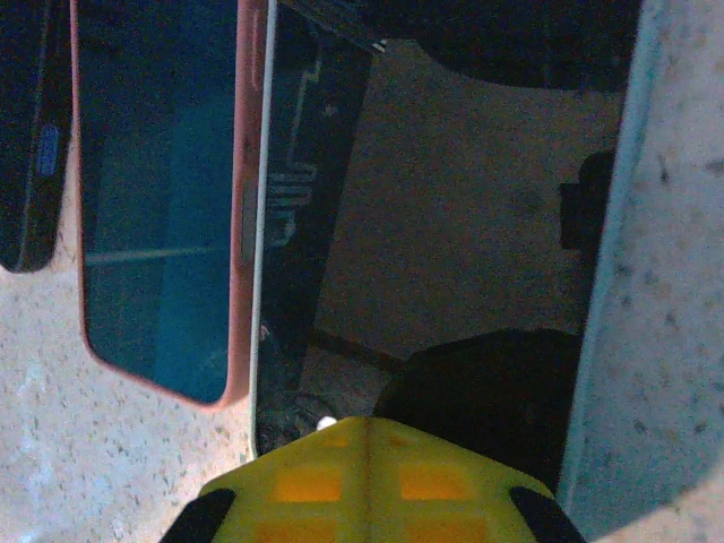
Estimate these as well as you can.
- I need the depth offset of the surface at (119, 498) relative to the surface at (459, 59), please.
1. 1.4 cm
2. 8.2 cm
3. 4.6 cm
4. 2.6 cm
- 2
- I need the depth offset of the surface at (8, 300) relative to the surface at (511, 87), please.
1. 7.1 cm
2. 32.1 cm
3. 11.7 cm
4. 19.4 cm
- 3
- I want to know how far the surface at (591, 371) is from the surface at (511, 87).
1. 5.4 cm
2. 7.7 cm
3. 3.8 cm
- 1
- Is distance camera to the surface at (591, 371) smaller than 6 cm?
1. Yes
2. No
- 2
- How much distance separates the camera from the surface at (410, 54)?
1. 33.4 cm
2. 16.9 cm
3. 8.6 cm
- 3
